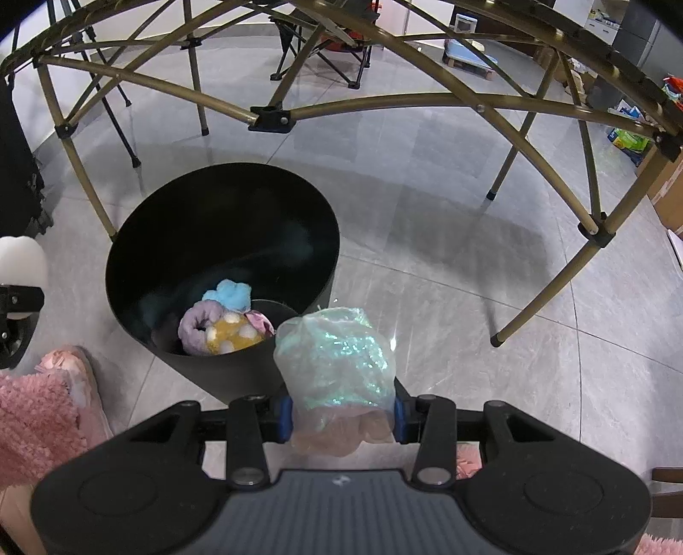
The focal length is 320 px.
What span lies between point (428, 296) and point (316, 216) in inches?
13.08

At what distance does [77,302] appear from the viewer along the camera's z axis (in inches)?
19.27

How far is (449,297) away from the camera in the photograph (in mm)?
581

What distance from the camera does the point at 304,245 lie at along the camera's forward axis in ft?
1.228

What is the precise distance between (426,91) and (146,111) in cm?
112.7

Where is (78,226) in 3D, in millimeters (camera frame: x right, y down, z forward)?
(-679, -210, 579)

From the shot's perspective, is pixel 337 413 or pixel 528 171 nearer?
pixel 337 413

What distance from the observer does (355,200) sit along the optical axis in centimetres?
67.7

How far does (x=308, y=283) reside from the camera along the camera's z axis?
419 millimetres

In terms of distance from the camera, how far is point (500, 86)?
133.3 centimetres

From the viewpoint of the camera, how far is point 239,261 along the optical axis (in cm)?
44.2

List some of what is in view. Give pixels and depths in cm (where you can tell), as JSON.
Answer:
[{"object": "pink fluffy rug", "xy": [39, 419]}, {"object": "crumpled iridescent plastic bag", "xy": [337, 363], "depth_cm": 11.6}]

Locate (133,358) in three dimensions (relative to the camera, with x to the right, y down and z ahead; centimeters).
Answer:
(-36.4, 8.6, 45.9)

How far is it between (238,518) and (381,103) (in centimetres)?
31.7

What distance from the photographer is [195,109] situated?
0.849 meters

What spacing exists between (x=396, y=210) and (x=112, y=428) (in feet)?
2.336

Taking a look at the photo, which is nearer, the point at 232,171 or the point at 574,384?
the point at 232,171

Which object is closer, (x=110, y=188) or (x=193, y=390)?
(x=193, y=390)
